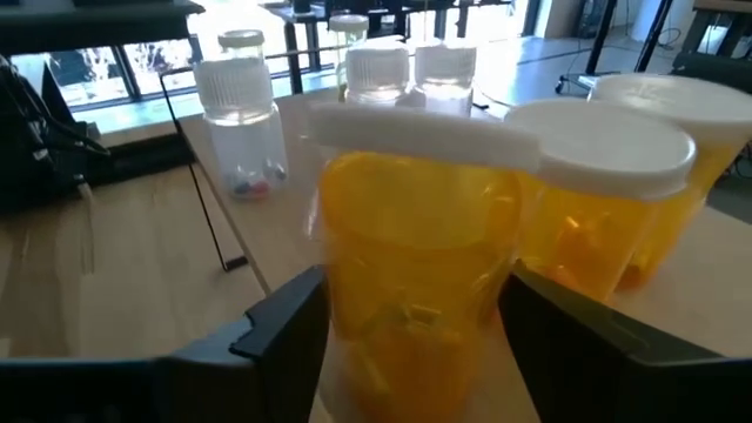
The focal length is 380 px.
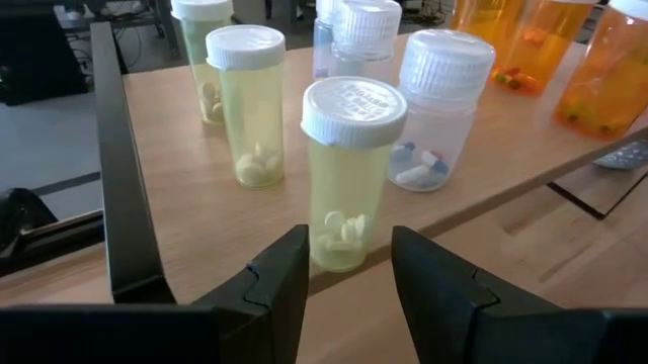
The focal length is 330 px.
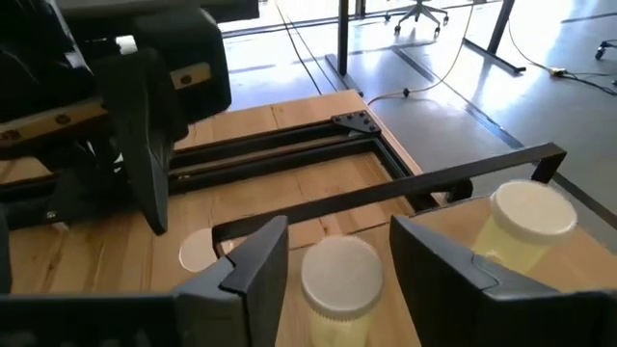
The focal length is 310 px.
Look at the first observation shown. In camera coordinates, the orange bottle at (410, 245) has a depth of 0.087 m.
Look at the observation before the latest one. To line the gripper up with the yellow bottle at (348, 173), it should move 0.004 m left and 0.026 m up.
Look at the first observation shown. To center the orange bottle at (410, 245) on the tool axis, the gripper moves 0.004 m left and 0.018 m up.
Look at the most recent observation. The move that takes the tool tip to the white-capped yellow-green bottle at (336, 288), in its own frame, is 0.004 m left, 0.010 m down and 0.020 m back.
